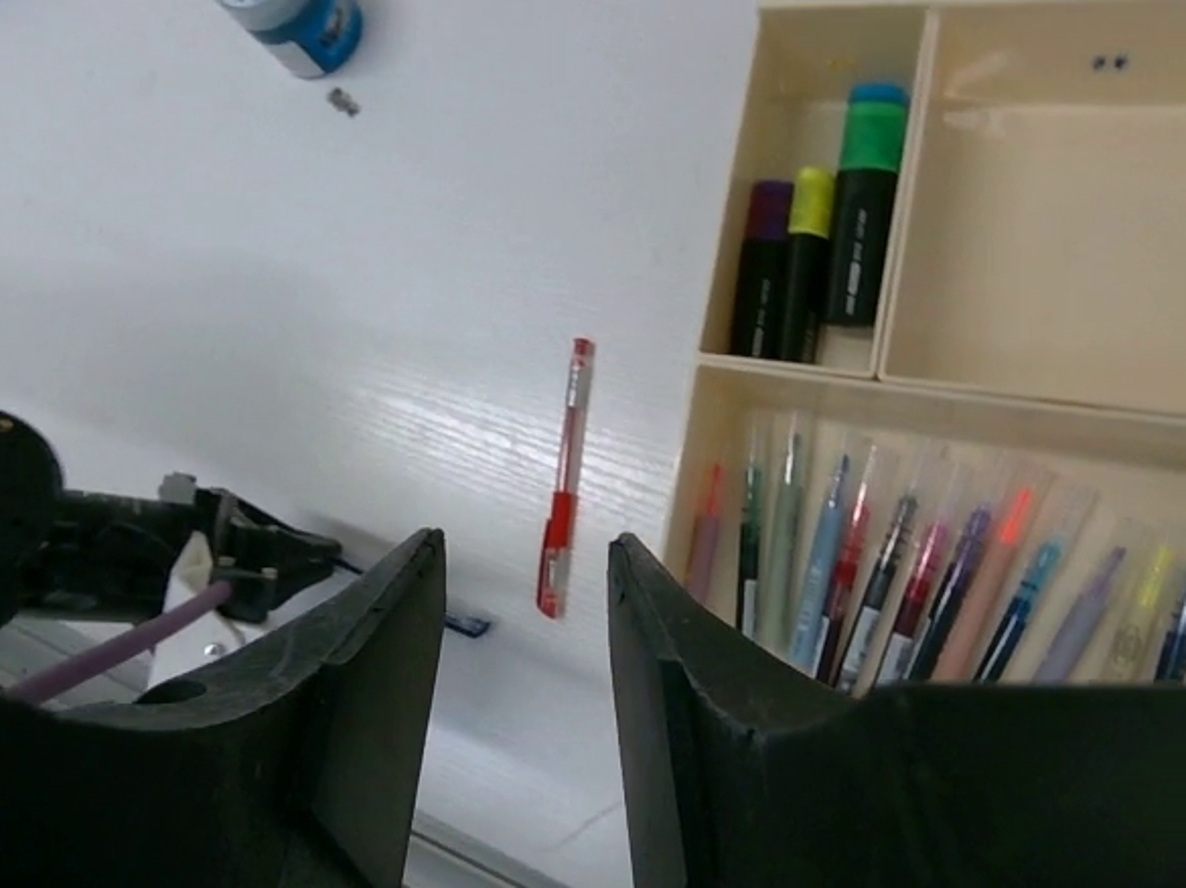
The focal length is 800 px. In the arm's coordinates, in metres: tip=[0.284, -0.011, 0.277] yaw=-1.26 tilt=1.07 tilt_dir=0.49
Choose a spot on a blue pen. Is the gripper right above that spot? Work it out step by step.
Blue pen: at (1075, 501)
Where the gripper would land: (707, 572)
Error right in the picture: about 0.162 m
Error up in the picture: about 0.029 m
Picture right, in the arm's axes = (cos(yaw), sin(yaw)) = (cos(-1.26), sin(-1.26)) = (0.306, -0.952)
Picture up, in the arm's axes = (-sin(yaw), cos(yaw)) = (0.952, 0.306)
Move = error right * picture right + error up * picture up = 0.162 * (0.306, -0.952) + 0.029 * (0.952, 0.306) = (0.077, -0.145) m
Target = tip + move = (0.284, -0.011) + (0.077, -0.145) = (0.361, -0.156) m
Distance to move = sqrt(0.077^2 + (-0.145)^2) = 0.164 m
Lined up (within 0.02 m)? 0.164 >= 0.02, so no
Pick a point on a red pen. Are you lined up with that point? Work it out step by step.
Red pen: at (558, 542)
Where the gripper would land: (707, 572)
Error right in the picture: about -0.078 m
Error up in the picture: about 0.016 m
Picture right, in the arm's axes = (cos(yaw), sin(yaw)) = (cos(-1.26), sin(-1.26)) = (0.306, -0.952)
Picture up, in the arm's axes = (-sin(yaw), cos(yaw)) = (0.952, 0.306)
Move = error right * picture right + error up * picture up = -0.078 * (0.306, -0.952) + 0.016 * (0.952, 0.306) = (-0.009, 0.079) m
Target = tip + move = (0.284, -0.011) + (-0.009, 0.079) = (0.275, 0.068) m
Distance to move = sqrt((-0.009)^2 + 0.079^2) = 0.080 m
Lined up (within 0.02 m)? 0.080 >= 0.02, so no
